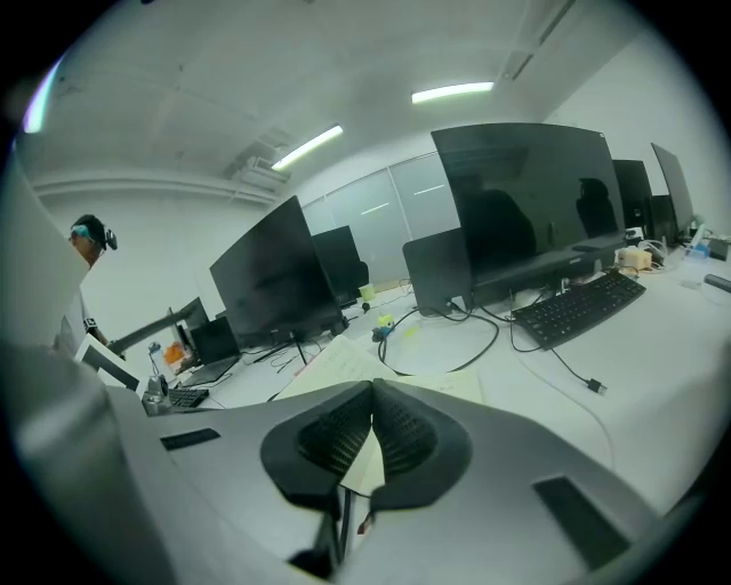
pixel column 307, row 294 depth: 0.500 metres
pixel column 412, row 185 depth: 2.669 metres
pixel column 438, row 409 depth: 0.066 metres
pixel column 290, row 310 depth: 0.547 metres
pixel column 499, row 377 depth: 0.238 metres
